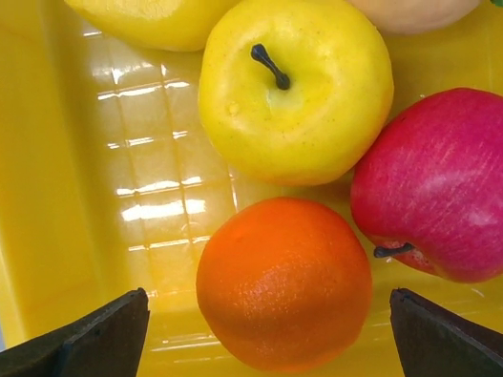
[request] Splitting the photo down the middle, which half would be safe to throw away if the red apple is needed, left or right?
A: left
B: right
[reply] A
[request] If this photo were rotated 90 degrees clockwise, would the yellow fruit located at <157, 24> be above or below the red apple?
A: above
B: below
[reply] A
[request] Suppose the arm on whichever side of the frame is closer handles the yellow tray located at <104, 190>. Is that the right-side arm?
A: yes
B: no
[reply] B
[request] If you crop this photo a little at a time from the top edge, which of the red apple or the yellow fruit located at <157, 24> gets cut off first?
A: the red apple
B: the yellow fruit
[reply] B
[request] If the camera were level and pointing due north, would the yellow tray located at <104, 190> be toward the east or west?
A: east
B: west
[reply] B
